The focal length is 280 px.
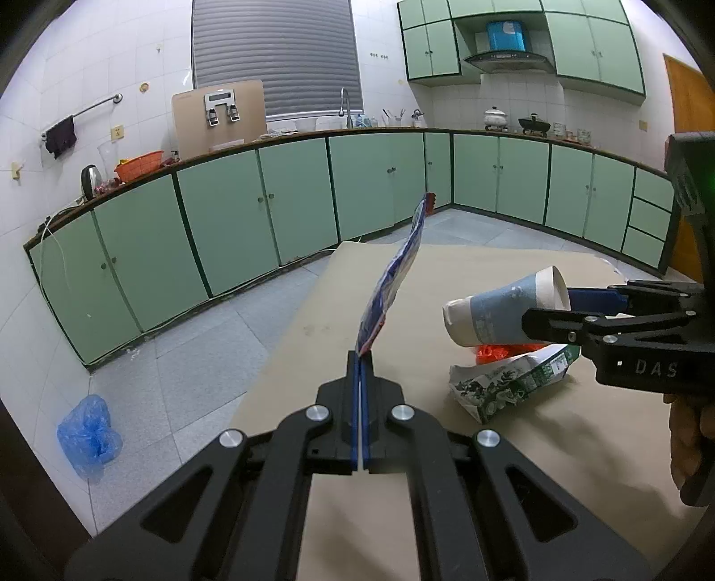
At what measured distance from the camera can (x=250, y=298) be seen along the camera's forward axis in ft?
4.638

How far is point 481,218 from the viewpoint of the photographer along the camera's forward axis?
7.297ft

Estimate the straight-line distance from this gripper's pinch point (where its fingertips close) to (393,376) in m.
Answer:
0.132

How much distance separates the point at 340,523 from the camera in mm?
137

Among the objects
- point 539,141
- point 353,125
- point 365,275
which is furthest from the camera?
point 353,125

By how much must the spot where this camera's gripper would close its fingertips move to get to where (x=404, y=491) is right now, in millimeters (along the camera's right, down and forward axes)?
(32, 105, 24)

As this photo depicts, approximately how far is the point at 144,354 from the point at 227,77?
1798 mm

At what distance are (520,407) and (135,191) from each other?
144.4 cm

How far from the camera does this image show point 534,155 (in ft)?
5.451

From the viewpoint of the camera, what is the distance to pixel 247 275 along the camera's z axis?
4.725 feet

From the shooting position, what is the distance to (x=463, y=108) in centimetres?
233.2

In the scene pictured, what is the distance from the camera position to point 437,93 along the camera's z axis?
244.6cm

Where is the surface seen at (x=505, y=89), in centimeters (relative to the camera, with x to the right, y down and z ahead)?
(145.3, -202.2, 187.5)

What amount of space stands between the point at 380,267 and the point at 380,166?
1547mm

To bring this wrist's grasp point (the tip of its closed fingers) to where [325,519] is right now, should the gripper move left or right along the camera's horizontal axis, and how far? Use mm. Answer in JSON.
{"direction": "left", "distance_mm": 23}

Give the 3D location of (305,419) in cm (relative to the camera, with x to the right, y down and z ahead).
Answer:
(-1.6, 3.8, 7.6)

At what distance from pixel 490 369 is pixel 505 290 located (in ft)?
0.240

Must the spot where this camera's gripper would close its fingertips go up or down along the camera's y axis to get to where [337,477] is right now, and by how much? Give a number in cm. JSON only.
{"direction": "down", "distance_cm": 10.1}

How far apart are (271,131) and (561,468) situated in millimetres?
1881

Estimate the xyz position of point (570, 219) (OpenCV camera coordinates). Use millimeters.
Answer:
(1686, -584, 1654)

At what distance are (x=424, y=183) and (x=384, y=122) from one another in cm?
78.9

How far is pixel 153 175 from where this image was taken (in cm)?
89.7

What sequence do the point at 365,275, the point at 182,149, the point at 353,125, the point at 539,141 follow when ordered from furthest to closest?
the point at 353,125, the point at 539,141, the point at 182,149, the point at 365,275

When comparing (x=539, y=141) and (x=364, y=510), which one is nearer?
(x=364, y=510)

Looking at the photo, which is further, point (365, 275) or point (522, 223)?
point (522, 223)

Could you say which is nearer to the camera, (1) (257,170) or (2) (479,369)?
(2) (479,369)

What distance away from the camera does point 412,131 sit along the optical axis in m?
1.834
